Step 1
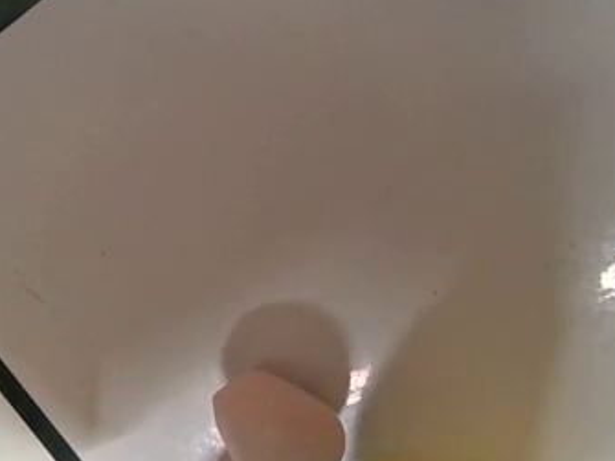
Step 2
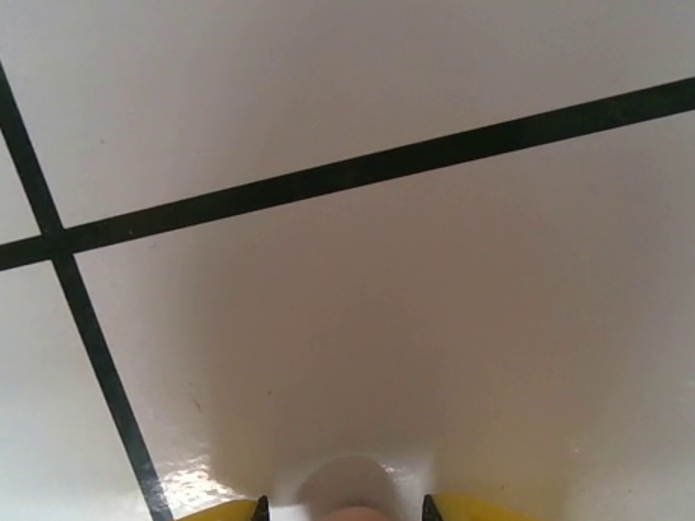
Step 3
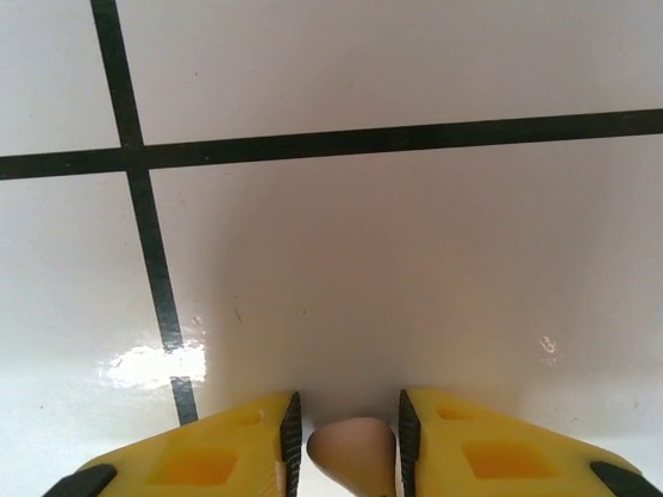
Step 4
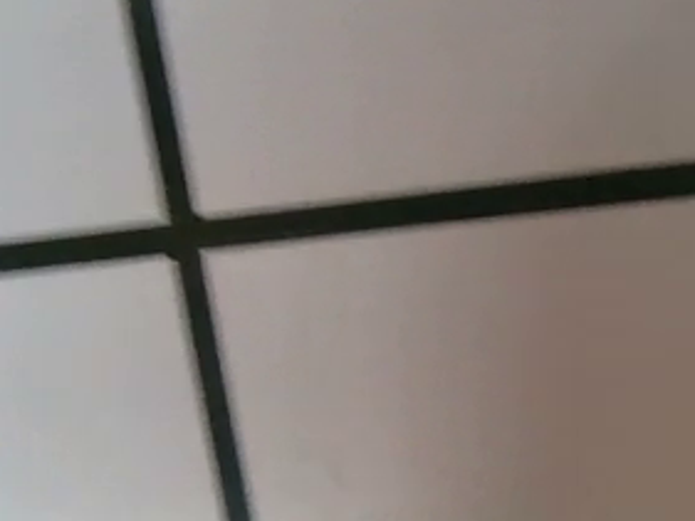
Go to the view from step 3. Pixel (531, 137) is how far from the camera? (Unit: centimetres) About 7.5 centimetres
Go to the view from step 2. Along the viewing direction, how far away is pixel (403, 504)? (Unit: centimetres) About 9.5 centimetres
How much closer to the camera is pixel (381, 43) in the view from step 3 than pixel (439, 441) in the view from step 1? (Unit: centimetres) 2.2 centimetres
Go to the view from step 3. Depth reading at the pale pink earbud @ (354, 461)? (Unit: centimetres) About 8.9 centimetres
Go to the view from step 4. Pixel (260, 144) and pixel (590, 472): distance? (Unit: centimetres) About 5.2 centimetres
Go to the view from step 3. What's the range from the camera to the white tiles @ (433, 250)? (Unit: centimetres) About 8.2 centimetres
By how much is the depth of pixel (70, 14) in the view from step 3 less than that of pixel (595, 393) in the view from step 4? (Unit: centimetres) 3.4 centimetres
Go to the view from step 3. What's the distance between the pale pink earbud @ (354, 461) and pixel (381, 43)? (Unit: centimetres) About 7.4 centimetres
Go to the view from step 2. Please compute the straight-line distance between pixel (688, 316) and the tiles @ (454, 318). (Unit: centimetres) About 3.2 centimetres
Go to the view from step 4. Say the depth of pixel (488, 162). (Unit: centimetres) About 10.6 centimetres
